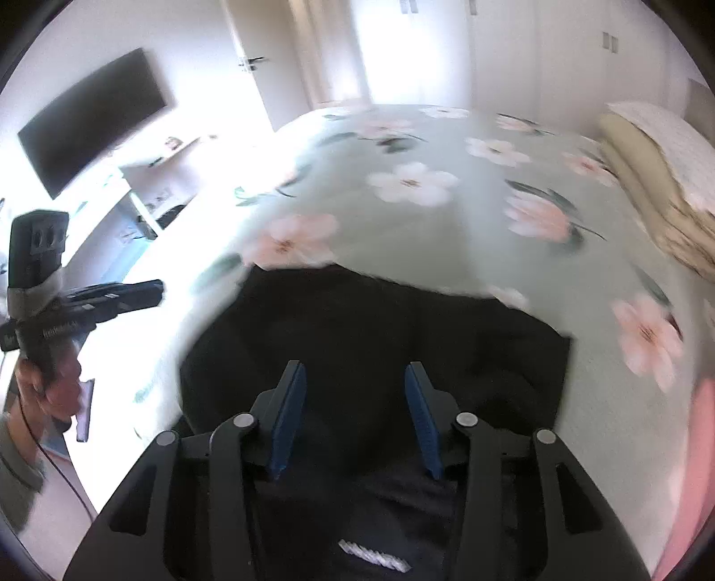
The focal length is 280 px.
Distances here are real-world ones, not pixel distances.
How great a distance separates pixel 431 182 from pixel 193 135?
1796 millimetres

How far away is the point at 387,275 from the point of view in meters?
0.430

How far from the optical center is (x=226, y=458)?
0.065m

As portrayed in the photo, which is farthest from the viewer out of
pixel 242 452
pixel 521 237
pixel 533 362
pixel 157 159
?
pixel 157 159

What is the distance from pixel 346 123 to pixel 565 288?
0.916m

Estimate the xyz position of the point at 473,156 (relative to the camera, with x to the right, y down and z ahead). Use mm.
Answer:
(317, -379, 615)

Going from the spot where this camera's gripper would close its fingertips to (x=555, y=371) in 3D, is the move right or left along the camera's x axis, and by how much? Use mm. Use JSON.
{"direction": "right", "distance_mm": 240}

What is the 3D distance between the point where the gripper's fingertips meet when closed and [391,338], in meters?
0.204

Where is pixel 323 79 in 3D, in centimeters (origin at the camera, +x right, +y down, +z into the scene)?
(-42.6, -293.2, 281.9)

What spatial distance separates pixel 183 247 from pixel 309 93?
2526mm

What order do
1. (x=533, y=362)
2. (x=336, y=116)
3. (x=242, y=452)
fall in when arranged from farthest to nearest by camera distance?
(x=336, y=116) > (x=533, y=362) > (x=242, y=452)

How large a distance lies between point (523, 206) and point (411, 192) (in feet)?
0.807

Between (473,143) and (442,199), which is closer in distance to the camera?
(442,199)

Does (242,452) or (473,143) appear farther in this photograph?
(473,143)

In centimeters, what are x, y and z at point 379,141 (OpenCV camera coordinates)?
(7.3, -47.3, 73.4)

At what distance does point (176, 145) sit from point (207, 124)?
29.0cm

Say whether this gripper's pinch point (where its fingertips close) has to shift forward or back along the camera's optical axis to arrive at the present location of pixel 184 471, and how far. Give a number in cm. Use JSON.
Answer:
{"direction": "back", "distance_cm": 7.4}

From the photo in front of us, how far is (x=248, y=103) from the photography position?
1668 millimetres

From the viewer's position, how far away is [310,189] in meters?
0.625

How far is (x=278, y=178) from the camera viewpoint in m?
0.699

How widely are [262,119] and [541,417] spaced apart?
244.3 cm

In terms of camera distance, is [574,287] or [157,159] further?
[157,159]

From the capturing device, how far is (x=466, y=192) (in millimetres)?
523

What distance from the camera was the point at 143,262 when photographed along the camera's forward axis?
621mm

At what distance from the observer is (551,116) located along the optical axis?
41.57 inches

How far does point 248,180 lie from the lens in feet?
2.405

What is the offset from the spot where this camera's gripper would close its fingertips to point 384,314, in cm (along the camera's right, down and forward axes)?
(3.6, -1.6, 21.9)
